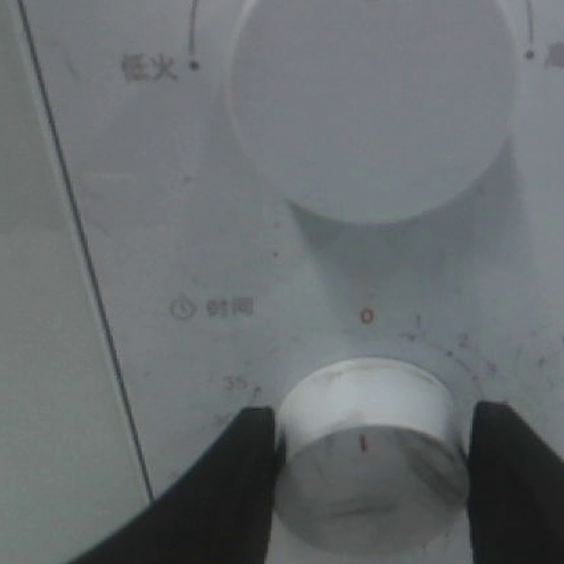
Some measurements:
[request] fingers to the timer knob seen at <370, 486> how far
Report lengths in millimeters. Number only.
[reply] 6
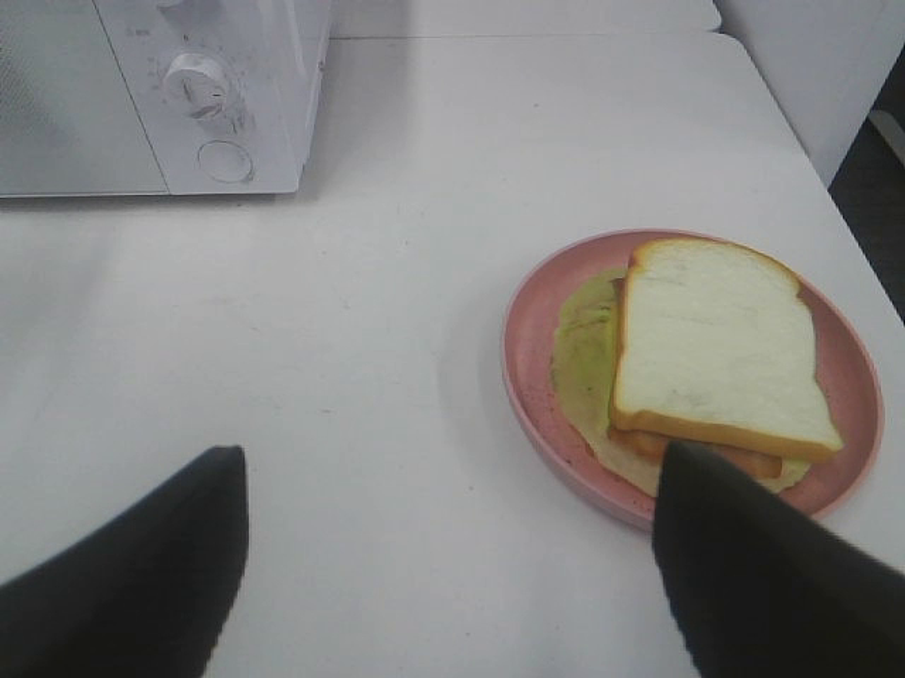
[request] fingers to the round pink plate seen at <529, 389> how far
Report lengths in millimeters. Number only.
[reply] 302
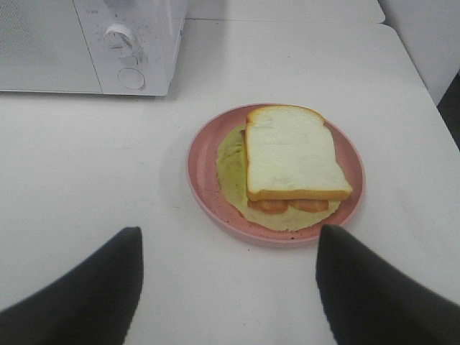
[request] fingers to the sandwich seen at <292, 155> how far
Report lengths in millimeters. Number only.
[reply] 291
